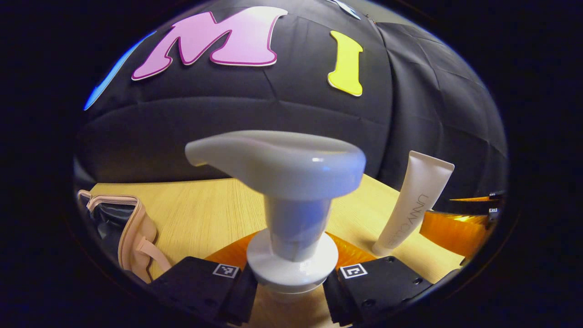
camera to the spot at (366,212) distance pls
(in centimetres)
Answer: 28.3 centimetres.
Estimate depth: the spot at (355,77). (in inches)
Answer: 13.8 inches.
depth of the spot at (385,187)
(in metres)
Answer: 0.392 metres.
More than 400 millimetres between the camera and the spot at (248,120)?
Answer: No.
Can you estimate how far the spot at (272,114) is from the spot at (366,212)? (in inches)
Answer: 13.2 inches.
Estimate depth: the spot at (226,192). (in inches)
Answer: 12.4 inches.
